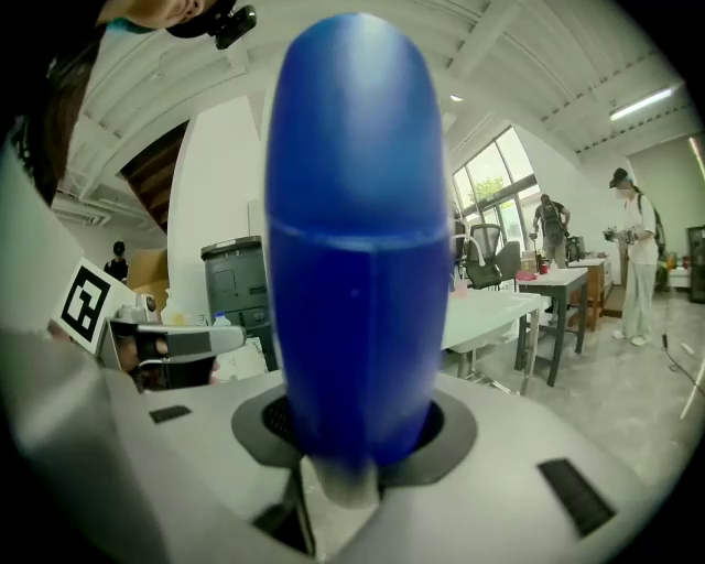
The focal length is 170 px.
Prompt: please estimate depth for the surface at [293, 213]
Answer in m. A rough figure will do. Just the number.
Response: 0.04

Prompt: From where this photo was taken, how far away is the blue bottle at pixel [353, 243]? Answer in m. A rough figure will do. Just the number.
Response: 0.04

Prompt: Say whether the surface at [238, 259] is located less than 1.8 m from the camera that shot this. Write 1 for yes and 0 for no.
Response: 1

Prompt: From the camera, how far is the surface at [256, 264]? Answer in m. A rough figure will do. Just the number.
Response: 0.94

